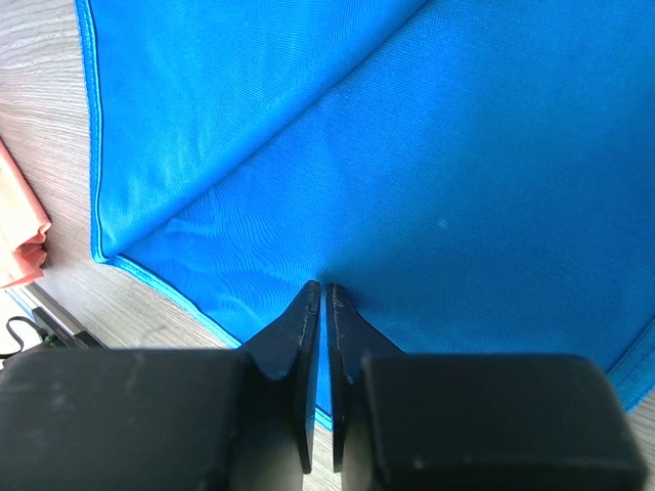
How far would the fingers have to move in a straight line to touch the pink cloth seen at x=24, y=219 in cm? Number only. 34.9
